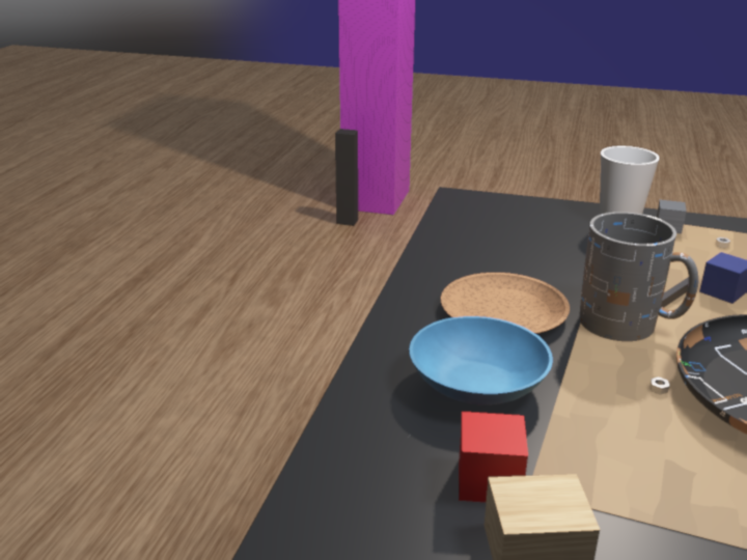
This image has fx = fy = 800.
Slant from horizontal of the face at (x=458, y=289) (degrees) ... 34
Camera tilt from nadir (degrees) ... 62
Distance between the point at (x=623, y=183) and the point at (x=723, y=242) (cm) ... 16
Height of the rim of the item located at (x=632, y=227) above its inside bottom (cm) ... 11
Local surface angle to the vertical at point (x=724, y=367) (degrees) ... 90
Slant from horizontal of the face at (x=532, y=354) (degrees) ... 55
